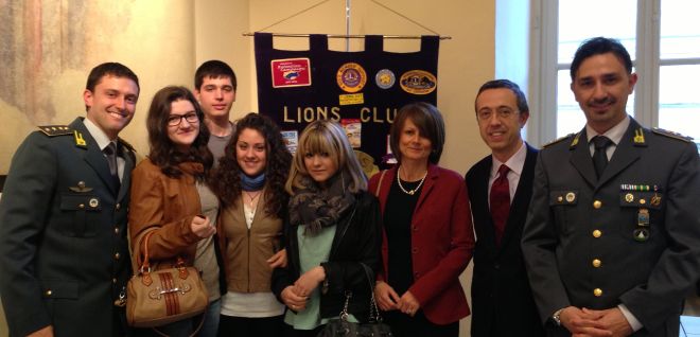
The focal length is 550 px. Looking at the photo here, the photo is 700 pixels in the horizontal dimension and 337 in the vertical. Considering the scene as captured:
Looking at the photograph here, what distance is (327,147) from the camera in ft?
7.16

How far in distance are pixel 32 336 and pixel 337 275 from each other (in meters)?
1.04

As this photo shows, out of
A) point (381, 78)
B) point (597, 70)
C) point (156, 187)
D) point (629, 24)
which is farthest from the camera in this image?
point (629, 24)

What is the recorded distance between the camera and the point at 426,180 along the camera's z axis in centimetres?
220

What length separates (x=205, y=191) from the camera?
219 centimetres

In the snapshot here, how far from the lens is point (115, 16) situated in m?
2.68

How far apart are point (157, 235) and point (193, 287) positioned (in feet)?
0.74

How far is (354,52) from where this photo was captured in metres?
3.53

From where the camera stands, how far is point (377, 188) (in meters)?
2.29

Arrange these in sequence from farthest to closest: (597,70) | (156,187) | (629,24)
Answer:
(629,24), (156,187), (597,70)

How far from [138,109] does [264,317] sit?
4.48 feet

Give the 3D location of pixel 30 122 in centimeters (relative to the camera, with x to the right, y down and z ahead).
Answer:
(-130, -19, 223)

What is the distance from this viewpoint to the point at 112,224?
78.4 inches

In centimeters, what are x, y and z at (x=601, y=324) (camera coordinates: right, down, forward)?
(76, 47, 165)

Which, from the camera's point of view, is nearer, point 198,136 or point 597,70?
point 597,70

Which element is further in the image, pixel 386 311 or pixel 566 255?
pixel 386 311

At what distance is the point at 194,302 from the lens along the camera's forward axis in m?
1.95

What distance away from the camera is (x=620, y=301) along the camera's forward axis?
166 centimetres

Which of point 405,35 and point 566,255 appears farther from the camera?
point 405,35

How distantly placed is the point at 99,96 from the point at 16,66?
417mm

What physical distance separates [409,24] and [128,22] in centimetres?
193

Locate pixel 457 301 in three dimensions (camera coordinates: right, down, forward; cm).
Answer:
(42, 53, 217)

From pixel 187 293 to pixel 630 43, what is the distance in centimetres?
382
